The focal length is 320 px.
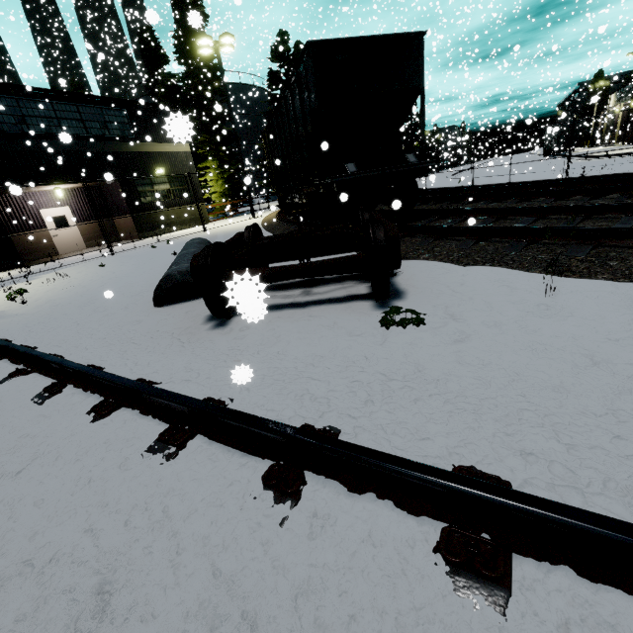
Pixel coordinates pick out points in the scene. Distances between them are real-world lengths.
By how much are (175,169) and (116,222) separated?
5.33m

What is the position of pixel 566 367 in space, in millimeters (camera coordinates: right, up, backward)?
(1771, -361, -2244)

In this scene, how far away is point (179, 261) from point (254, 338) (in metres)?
3.60

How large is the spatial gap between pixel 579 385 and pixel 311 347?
2062mm

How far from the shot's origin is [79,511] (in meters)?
1.63

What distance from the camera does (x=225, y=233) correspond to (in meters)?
15.2

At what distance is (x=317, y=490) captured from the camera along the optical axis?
150 centimetres

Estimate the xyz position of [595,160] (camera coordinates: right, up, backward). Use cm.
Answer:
(2193, 1223, -2484)

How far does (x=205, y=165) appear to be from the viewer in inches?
1046

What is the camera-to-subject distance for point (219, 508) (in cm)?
149

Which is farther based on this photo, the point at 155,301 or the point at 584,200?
the point at 584,200

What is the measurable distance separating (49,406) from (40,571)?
1.64m

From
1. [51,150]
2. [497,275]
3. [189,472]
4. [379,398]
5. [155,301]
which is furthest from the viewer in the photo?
[51,150]

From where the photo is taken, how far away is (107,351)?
357 cm

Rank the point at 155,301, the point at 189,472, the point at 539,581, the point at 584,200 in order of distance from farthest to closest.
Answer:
the point at 584,200, the point at 155,301, the point at 189,472, the point at 539,581

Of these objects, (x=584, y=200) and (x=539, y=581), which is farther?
(x=584, y=200)

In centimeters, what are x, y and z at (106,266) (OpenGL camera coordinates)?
(-730, 173, -1099)

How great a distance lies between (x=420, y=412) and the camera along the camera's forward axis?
1.93 metres

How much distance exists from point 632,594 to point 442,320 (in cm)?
239

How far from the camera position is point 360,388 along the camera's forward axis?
2.31 metres

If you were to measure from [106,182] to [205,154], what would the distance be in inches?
441

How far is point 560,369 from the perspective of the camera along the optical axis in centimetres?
224

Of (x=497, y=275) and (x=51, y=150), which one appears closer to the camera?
(x=497, y=275)
